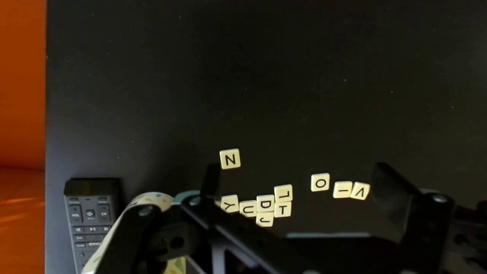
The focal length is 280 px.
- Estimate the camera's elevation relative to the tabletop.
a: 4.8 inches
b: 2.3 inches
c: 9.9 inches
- c
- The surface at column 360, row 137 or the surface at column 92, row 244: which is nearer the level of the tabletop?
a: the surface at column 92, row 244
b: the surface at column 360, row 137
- b
